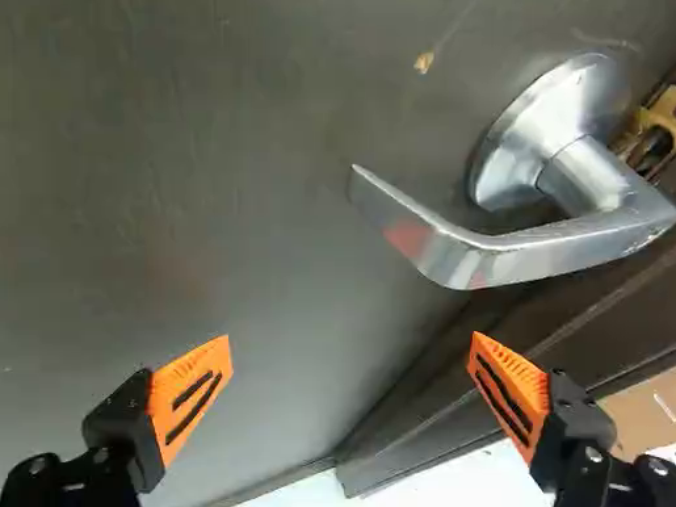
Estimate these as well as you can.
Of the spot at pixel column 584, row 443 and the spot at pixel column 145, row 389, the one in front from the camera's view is the spot at pixel column 584, row 443.
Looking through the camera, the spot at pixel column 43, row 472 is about 9.5 centimeters away.
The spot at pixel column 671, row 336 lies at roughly 17.6 centimeters from the camera.
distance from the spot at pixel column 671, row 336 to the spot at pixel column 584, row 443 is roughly 13.3 centimeters
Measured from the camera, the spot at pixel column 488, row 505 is 86.8 centimeters away.
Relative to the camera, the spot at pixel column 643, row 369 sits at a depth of 19.0 centimeters.
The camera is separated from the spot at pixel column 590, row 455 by 9.8 centimeters.
